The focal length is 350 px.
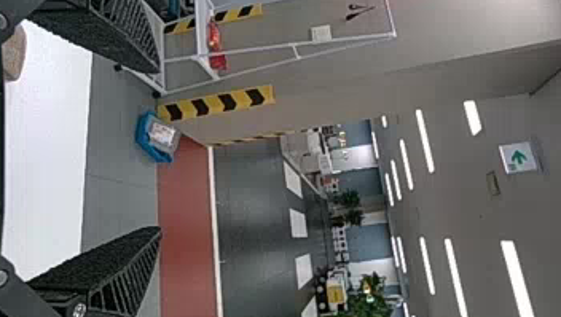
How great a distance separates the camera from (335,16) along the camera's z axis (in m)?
2.217

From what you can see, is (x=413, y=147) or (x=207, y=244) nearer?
(x=207, y=244)

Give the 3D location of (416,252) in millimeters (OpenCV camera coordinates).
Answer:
(3550, 2447, 8924)

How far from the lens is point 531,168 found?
2.595 meters

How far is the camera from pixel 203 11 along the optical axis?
212.8 centimetres

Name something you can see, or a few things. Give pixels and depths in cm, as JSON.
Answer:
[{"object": "towel", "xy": [15, 53], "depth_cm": 38.3}]

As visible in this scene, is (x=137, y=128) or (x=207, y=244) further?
(x=207, y=244)

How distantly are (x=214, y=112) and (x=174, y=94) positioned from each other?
0.297 meters

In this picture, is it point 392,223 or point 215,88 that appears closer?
point 215,88

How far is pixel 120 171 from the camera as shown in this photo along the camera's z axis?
188.6 cm

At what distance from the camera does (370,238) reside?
14.570m

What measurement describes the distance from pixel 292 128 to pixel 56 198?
7.858 ft

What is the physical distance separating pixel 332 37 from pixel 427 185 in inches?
207.72

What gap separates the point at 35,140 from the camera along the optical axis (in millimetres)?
453

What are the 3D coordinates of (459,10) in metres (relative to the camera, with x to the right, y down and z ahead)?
(1.096, -0.907, 2.035)

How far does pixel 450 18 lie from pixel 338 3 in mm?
702

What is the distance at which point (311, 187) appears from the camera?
11117 mm

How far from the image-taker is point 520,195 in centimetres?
305.9
